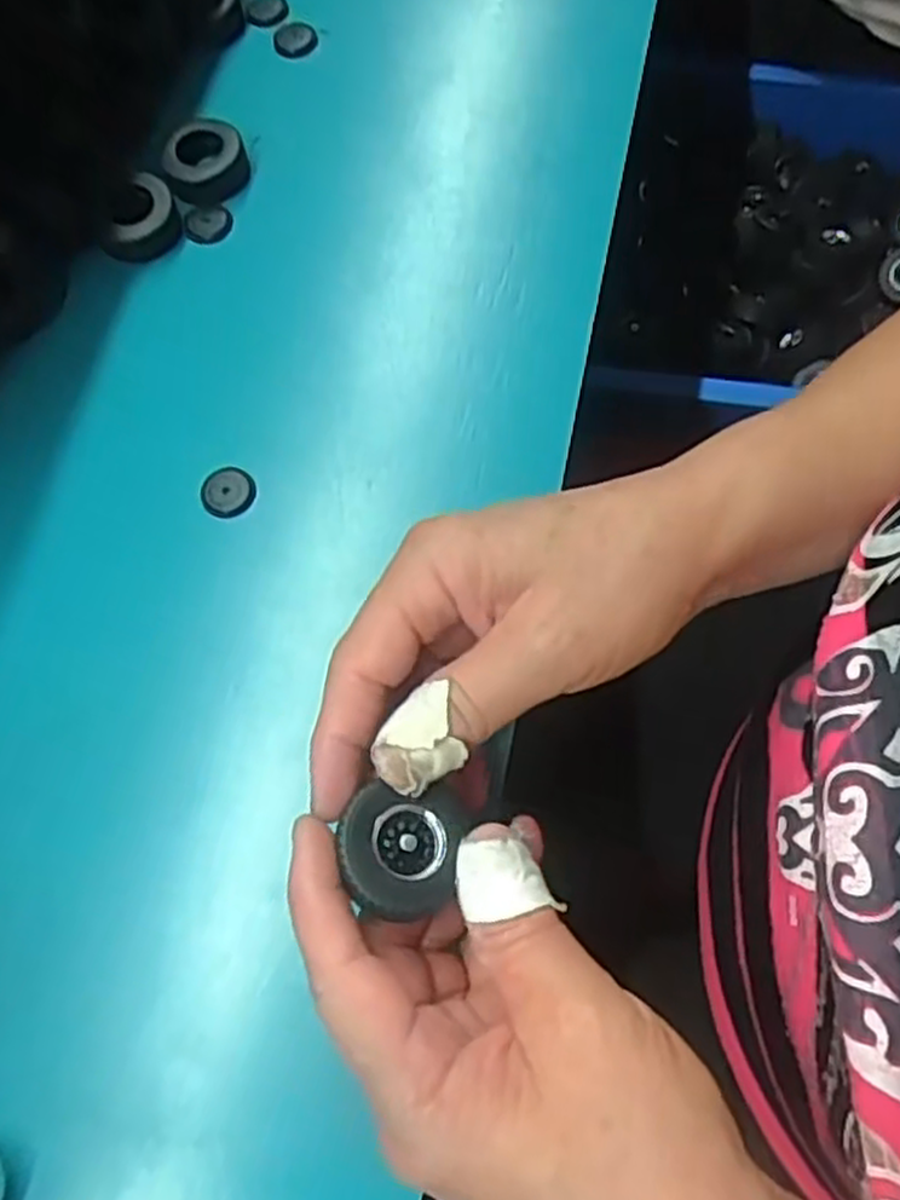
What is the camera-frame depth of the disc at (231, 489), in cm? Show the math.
Opposite edges: (199, 492), (256, 492)
True size parallel to the image plane ≈ 2.3 cm
Size in the image = 256 - 199 = 57 px
Focal length ≈ 880 px
Depth = focal length * true size / size in the image = 880 * 2.3 / 57 = 35.5 cm
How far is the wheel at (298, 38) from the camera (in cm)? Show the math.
Opposite edges: (272, 40), (318, 40)
True size parallel to the image plane ≈ 2.4 cm
Size in the image = 318 - 272 = 46 px
Depth = focal length * true size / size in the image = 880 * 2.4 / 46 = 45.9 cm
